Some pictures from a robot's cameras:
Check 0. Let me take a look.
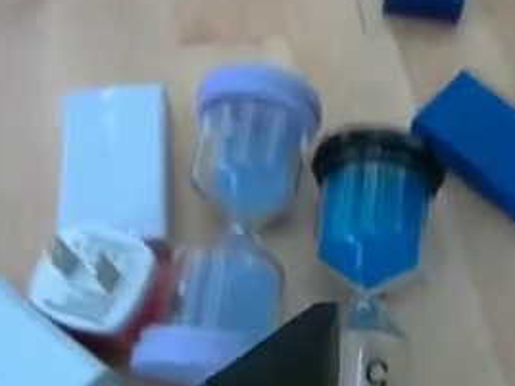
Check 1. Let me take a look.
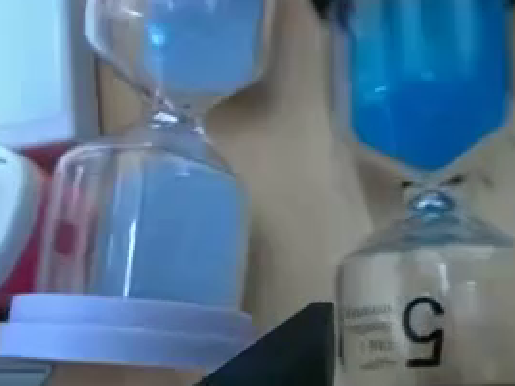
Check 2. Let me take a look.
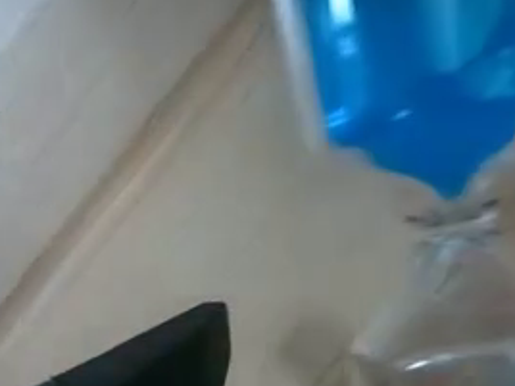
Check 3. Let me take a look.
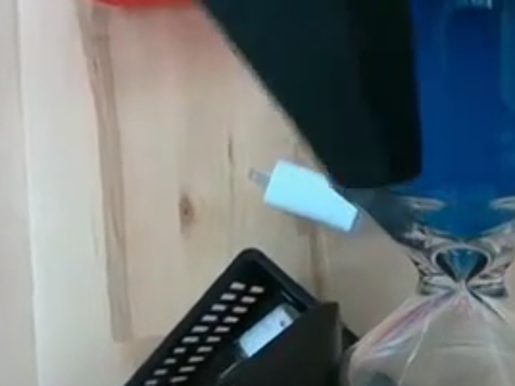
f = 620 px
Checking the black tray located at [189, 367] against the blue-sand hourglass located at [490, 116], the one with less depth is the blue-sand hourglass.
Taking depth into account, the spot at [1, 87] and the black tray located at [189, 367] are 19.7cm apart.
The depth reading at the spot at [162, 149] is 36.4cm.
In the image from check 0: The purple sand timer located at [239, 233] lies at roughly 20.6cm from the camera.
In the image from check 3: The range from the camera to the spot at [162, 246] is 35.8cm.
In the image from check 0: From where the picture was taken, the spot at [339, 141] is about 20.1cm away.
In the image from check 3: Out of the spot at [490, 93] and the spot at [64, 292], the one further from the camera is the spot at [64, 292].
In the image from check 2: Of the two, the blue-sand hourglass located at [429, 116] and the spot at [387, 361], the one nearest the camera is the blue-sand hourglass located at [429, 116].
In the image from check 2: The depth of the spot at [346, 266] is 10.6cm.
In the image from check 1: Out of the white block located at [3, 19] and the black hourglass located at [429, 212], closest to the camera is the black hourglass.
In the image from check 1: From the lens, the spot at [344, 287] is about 10.5cm away.
